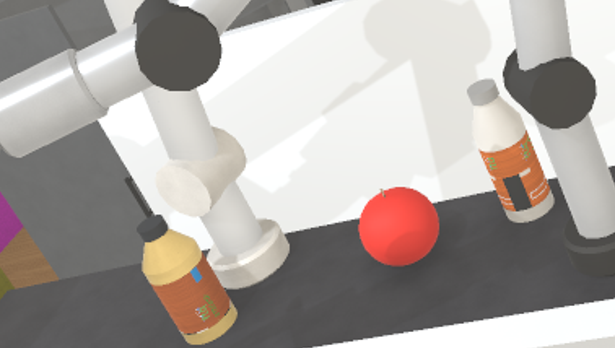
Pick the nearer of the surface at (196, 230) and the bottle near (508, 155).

The bottle near (508, 155).

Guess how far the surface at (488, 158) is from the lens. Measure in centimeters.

109.1 cm.

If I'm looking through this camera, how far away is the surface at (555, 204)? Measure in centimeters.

112.1 cm.

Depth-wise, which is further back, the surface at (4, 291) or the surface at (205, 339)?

The surface at (4, 291).

